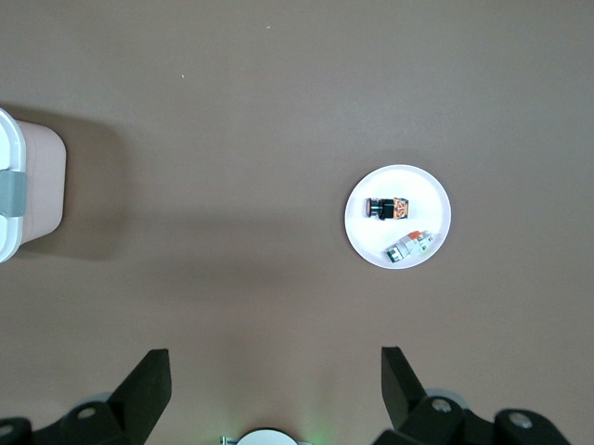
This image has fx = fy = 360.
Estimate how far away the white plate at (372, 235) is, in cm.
63.2
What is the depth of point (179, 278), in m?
0.676
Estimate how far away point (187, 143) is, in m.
0.635
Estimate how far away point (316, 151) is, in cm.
63.0
